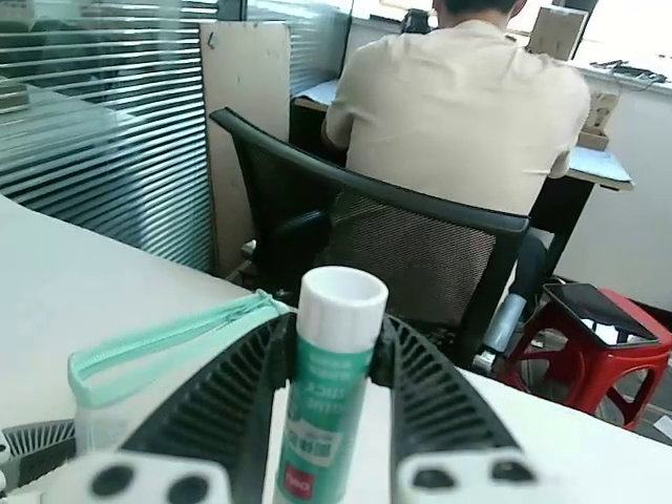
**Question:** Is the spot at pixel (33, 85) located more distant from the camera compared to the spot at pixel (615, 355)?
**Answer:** No

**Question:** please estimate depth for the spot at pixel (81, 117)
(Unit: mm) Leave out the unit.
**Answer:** 911

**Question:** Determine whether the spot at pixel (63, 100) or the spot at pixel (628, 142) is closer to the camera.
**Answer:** spot at pixel (63, 100)

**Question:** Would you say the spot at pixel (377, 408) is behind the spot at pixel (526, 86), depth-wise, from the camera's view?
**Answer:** No

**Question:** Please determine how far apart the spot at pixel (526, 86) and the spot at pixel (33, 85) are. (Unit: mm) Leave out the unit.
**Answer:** 836

